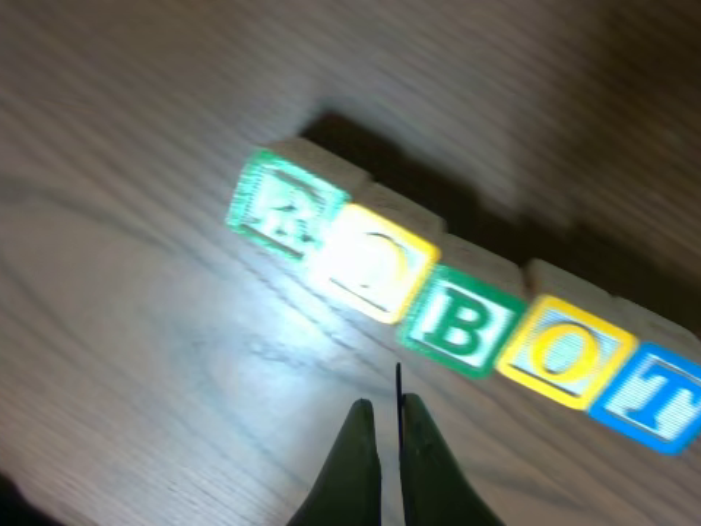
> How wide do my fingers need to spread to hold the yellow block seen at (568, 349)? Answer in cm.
3.0 cm
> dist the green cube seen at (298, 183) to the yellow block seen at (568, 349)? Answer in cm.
9.1 cm
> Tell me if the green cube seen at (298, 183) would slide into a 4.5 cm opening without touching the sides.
yep
